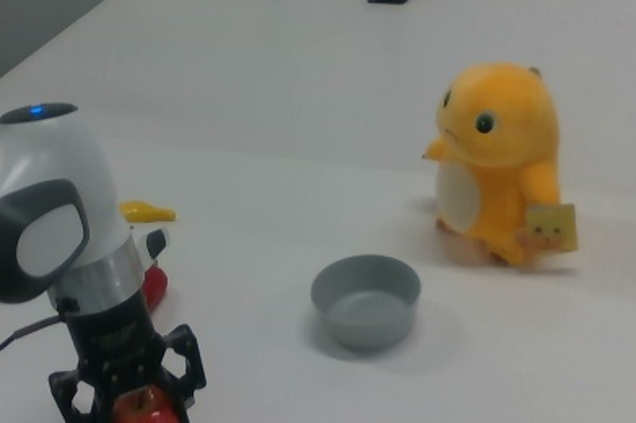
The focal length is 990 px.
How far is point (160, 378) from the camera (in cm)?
90.9
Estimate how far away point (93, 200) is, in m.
0.810
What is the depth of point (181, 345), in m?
0.918
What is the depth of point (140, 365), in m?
0.896
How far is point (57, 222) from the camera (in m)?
0.759
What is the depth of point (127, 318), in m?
0.861
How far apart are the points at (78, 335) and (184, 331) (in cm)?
10.8
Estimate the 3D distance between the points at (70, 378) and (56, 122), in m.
0.253
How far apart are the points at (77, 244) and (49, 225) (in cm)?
3.4
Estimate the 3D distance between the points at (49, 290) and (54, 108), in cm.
16.2
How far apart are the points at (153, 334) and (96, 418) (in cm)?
9.7
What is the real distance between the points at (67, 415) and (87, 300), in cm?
13.3
